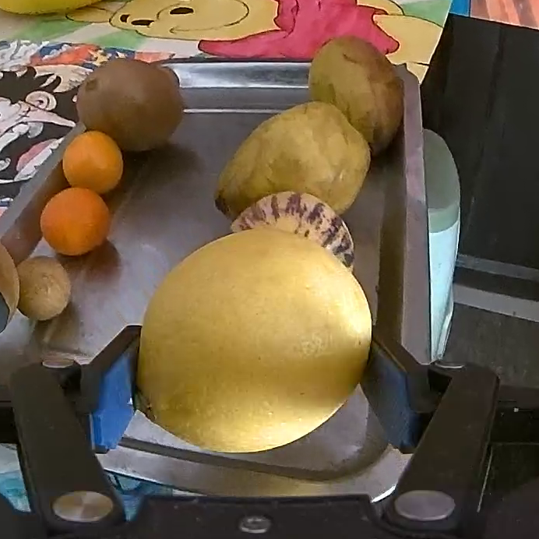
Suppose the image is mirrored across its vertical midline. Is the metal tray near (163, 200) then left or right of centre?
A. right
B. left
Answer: A.
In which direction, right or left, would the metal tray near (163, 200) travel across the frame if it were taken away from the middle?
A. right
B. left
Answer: B.
